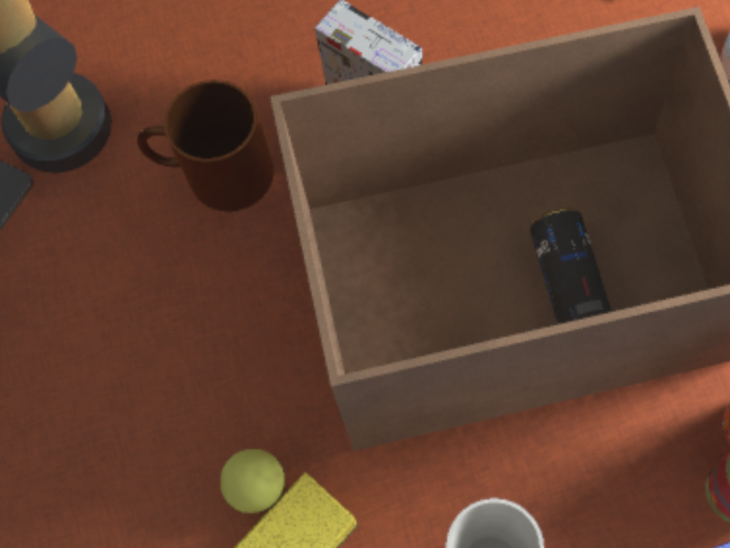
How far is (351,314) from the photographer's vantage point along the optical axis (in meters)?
1.137

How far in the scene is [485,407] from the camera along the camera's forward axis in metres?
1.049

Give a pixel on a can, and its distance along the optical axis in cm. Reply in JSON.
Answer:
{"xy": [568, 266], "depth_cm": 108.3}

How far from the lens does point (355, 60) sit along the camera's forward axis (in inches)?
42.45

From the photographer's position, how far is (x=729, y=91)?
37.59 inches

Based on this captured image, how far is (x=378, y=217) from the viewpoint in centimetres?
117.3

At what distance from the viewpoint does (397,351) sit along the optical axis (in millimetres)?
1120

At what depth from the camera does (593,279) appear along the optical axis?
3.544ft

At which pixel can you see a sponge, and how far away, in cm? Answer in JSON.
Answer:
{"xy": [293, 539], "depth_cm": 103.0}

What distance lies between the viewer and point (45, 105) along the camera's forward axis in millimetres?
1140
